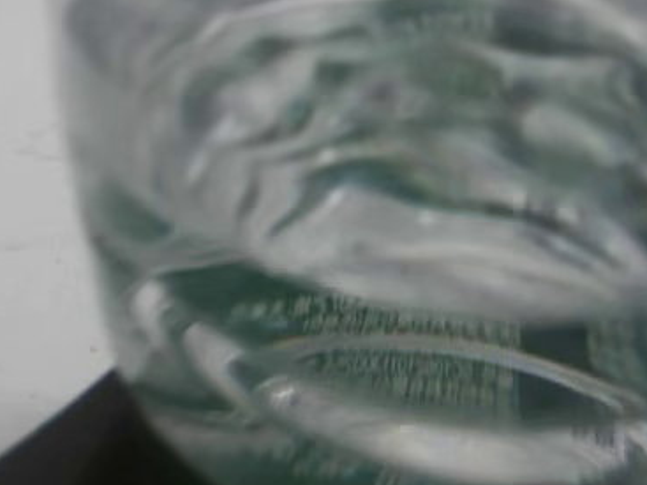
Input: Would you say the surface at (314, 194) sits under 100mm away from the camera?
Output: no
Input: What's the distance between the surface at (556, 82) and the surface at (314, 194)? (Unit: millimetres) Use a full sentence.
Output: The straight-line distance between the surface at (556, 82) and the surface at (314, 194) is 86mm.
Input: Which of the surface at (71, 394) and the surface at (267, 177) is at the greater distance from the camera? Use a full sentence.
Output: Out of the surface at (71, 394) and the surface at (267, 177), the one further from the camera is the surface at (267, 177).
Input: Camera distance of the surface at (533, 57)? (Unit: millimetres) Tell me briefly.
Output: Measured from the camera, the surface at (533, 57) is 250mm away.
